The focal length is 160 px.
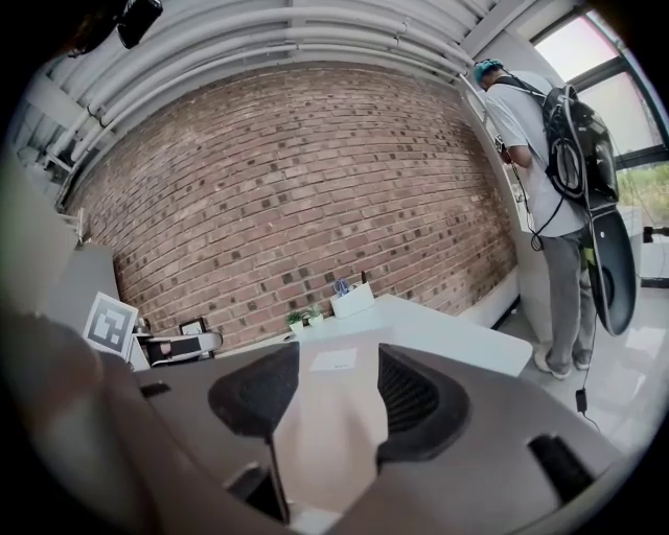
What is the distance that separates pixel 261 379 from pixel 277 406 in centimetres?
2.6

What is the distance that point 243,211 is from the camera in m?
0.638

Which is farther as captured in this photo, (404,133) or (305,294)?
(404,133)

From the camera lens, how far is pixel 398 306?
1.838 ft

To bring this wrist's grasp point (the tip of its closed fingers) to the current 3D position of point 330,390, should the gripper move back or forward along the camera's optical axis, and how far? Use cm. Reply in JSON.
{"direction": "forward", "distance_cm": 10.2}

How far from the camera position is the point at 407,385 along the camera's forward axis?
6.2 cm

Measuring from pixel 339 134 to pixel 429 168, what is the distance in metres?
0.606

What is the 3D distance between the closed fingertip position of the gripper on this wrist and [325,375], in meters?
0.196

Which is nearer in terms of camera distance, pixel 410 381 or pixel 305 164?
pixel 410 381

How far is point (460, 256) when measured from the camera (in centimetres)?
90.1

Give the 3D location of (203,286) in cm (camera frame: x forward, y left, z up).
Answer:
(60.2, 62.7, -9.0)

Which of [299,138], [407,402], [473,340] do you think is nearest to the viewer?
[407,402]

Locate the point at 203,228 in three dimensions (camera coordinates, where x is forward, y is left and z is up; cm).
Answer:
(59.9, 63.3, 18.4)

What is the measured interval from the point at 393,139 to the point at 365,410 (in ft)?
3.962

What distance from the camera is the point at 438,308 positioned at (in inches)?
33.90

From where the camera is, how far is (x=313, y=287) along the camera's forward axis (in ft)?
2.317

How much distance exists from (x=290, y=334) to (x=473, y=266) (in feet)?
4.074

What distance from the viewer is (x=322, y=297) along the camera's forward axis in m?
0.715

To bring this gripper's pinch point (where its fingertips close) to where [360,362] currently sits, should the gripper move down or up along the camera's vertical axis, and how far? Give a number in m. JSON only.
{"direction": "down", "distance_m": 0.115}

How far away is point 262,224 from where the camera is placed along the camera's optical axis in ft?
2.161

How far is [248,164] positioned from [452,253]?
1263mm

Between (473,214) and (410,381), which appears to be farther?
(473,214)

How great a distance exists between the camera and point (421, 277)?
32.62 inches

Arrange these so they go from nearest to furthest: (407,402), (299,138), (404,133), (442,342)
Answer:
(407,402)
(442,342)
(299,138)
(404,133)

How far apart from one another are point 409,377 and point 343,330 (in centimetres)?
49.6

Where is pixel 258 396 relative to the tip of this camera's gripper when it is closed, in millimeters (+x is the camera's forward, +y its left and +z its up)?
(-50, 30, -7)

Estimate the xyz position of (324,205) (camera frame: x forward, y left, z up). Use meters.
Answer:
(0.715, 0.065, 0.293)
